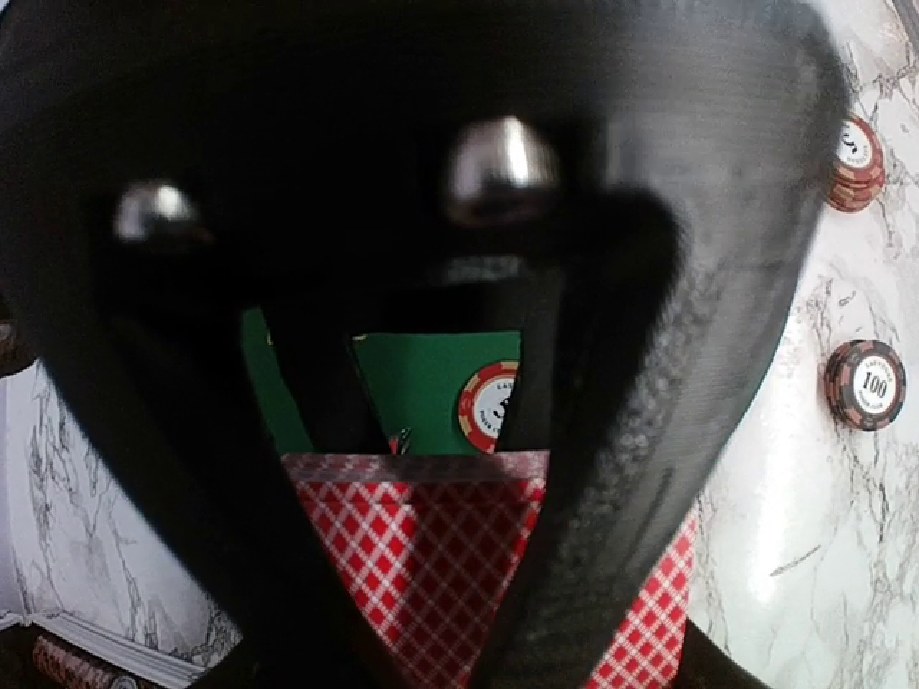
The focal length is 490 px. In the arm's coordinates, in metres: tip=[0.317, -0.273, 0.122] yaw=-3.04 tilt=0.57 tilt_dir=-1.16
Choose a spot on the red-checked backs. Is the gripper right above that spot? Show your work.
Red-checked backs: at (431, 560)
Spot straight below the gripper: (472, 606)
Gap right in the image ≈ 0.001 m
Gap up in the image ≈ 0.021 m
Image right, in the arm's axes = (cos(yaw), sin(yaw)) = (cos(-3.04), sin(-3.04)) = (-0.995, -0.101)
Image up, in the arm's axes = (-sin(yaw), cos(yaw)) = (0.101, -0.995)
Move = gap right × image right + gap up × image up = 0.001 × (-0.995, -0.101) + 0.021 × (0.101, -0.995) = (0.001, -0.021) m
New position = tip + move = (0.317, -0.273) + (0.001, -0.021) = (0.318, -0.294) m
Length of the move = √(0.001² + (-0.021)²) = 0.021 m
Lined up (within 0.02 m)? 0.021 ≥ 0.02, so no
